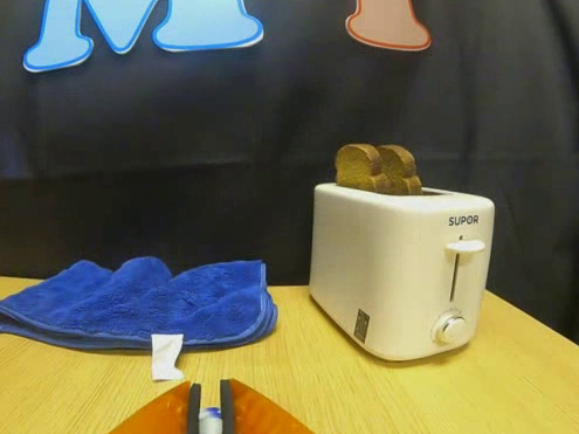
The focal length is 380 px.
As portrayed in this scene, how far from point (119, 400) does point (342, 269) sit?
25.7cm

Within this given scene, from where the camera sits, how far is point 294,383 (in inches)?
11.01

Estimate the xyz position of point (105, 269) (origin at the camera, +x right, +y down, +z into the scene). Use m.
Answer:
(-0.264, 0.088, 0.488)

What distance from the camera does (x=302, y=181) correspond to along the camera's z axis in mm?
520

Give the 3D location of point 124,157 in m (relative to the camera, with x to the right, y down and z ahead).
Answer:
(-0.221, -0.095, 0.465)

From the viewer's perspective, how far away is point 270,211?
1.701 ft

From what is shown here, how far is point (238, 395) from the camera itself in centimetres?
12.3

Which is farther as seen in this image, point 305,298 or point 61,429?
point 305,298

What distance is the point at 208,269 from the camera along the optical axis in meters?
0.438

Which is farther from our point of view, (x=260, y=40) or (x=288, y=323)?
(x=260, y=40)

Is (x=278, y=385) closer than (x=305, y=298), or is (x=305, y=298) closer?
(x=278, y=385)

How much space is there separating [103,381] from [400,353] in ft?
0.842

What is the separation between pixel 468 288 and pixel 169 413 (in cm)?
28.2

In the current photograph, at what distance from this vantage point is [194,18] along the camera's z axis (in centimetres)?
45.2

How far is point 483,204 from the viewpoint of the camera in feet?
0.989

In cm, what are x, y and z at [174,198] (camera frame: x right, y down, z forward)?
(-15.5, -3.0, 48.9)

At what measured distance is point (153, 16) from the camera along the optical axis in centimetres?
44.1

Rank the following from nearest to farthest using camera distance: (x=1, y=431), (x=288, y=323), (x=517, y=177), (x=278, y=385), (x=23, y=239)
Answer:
(x=1, y=431) → (x=278, y=385) → (x=288, y=323) → (x=23, y=239) → (x=517, y=177)

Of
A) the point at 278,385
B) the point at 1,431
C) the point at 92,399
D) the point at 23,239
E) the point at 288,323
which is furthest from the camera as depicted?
the point at 23,239

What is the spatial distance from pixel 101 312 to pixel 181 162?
255 millimetres

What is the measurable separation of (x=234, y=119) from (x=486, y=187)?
41.7 centimetres

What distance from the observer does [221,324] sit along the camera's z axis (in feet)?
1.132

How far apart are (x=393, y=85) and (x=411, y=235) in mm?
342
